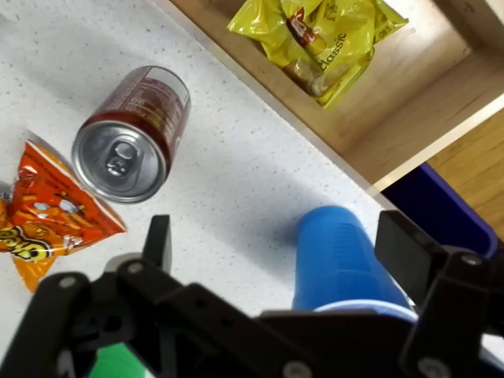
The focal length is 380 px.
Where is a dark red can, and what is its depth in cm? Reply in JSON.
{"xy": [133, 133], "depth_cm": 20.5}
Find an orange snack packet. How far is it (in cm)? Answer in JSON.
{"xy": [46, 220], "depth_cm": 31.6}
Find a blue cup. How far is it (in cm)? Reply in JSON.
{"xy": [335, 262], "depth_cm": 27.6}
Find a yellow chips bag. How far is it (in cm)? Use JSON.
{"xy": [324, 42], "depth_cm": 35.7}
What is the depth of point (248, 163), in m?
0.324
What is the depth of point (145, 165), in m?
0.215
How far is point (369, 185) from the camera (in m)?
0.357
